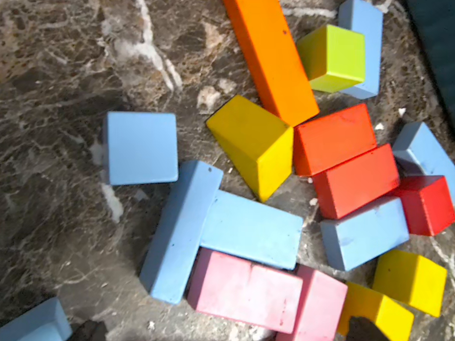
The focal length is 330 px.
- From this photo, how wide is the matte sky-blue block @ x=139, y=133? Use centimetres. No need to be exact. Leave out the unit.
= 3
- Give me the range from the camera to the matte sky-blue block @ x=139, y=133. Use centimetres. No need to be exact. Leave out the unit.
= 14
